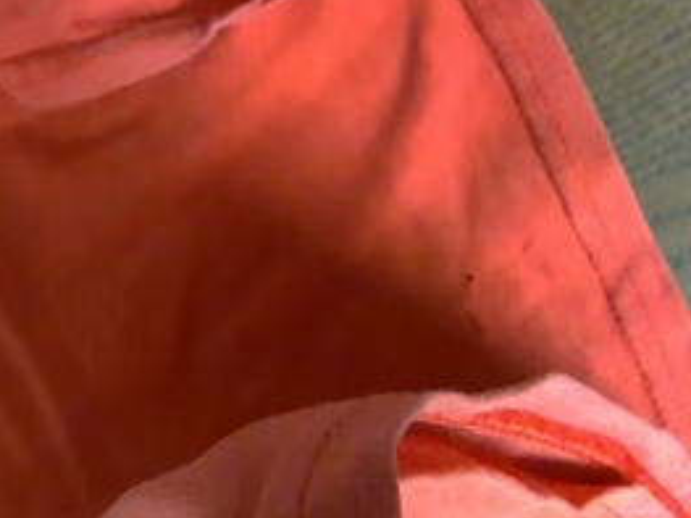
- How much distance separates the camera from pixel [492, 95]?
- 198 mm
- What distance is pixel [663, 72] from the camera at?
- 193 mm
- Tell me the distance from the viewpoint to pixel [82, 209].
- 218 mm
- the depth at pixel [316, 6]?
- 198 mm
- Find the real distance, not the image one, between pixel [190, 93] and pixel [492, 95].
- 72 mm
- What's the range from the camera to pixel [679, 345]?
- 201 mm
